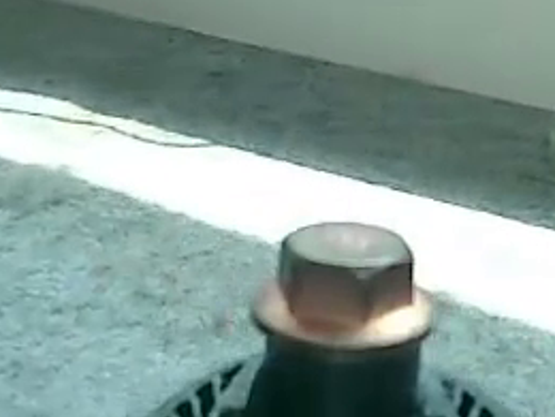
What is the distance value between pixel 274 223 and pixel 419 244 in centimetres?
6.0

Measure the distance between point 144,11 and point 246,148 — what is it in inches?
6.76

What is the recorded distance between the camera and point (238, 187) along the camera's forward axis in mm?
421

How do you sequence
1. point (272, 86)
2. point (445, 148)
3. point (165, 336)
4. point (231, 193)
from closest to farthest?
point (165, 336)
point (231, 193)
point (445, 148)
point (272, 86)

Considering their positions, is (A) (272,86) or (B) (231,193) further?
(A) (272,86)

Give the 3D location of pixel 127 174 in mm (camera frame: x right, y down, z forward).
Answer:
(-65, -15, 431)

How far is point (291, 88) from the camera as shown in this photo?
503 millimetres

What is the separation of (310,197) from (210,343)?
3.98 inches

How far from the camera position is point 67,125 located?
469 millimetres

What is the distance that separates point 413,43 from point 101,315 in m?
0.240

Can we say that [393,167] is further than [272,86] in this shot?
No

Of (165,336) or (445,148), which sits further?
(445,148)

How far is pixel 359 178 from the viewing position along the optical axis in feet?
1.395

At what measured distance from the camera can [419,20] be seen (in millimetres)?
497

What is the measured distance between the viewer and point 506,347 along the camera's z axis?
32.8 centimetres

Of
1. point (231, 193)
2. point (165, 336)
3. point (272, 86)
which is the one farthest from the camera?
point (272, 86)

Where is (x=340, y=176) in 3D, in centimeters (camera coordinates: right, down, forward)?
(2.8, -1.4, 42.7)

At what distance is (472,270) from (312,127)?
133 millimetres

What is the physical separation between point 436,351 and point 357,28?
9.44 inches

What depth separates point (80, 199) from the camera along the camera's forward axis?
0.413m

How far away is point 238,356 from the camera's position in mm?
328

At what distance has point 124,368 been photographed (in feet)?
1.064

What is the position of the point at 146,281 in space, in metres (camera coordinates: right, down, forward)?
(-0.048, 0.027, 0.364)
